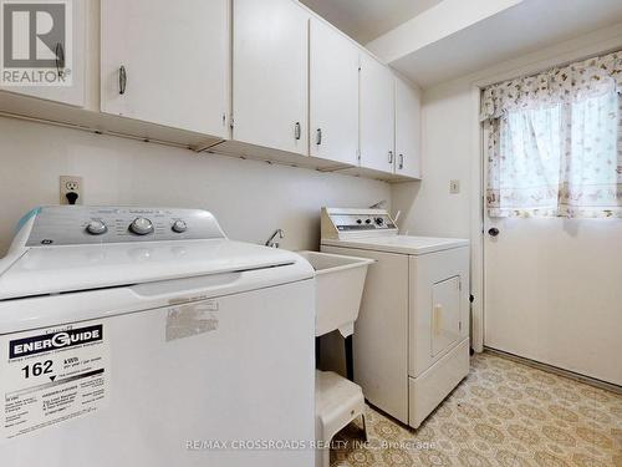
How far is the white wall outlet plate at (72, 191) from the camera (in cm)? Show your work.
Edge pixels: (71, 175), (71, 204)
Real size ≈ 11.5 cm
Size in the image = 204 - 175 = 29 px
Focal length ≈ 290 px
Depth = focal length × real size / size in the image = 290 × 11.5 / 29 = 115.0 cm
